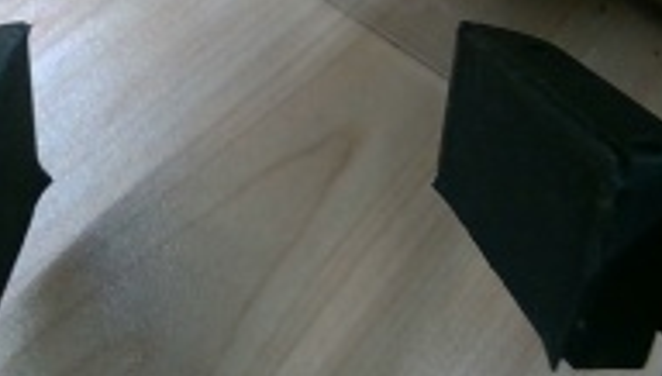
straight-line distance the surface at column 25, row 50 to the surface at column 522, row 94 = 0.062 m
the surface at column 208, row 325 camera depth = 0.112 m
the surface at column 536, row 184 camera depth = 0.090 m
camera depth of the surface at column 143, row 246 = 0.115 m
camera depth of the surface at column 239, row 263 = 0.117 m
